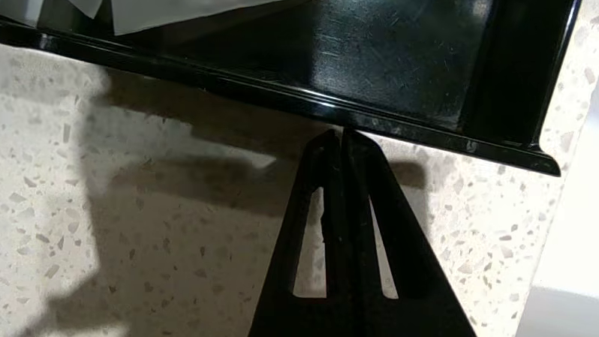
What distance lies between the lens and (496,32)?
0.153m

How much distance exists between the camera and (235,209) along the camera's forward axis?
0.169m

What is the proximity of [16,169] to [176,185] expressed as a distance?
0.052 m

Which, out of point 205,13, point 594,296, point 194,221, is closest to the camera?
point 205,13

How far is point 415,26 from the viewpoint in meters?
0.153

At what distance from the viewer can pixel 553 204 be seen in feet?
0.583

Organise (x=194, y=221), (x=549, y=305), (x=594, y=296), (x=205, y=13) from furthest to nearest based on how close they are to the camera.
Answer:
(x=594, y=296), (x=549, y=305), (x=194, y=221), (x=205, y=13)

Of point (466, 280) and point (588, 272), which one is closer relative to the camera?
point (466, 280)

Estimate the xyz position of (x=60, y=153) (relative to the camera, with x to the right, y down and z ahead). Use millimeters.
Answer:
(-79, -5, 162)

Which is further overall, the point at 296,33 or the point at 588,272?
the point at 588,272

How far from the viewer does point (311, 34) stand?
0.495 feet

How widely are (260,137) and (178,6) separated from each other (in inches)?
1.96

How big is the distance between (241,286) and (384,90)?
0.274ft

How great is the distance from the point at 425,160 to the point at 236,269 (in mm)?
77

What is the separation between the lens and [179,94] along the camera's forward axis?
0.161 m

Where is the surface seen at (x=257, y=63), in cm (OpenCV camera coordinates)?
(-1.3, -3.2, 14.8)

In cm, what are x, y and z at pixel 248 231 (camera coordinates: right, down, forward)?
(-1.8, 2.2, 17.0)

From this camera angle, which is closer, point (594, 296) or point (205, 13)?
point (205, 13)

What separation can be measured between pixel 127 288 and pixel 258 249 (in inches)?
1.88

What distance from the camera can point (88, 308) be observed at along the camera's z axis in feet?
0.558

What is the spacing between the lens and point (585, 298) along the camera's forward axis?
31.6 cm

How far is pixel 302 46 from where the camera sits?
15.1 cm
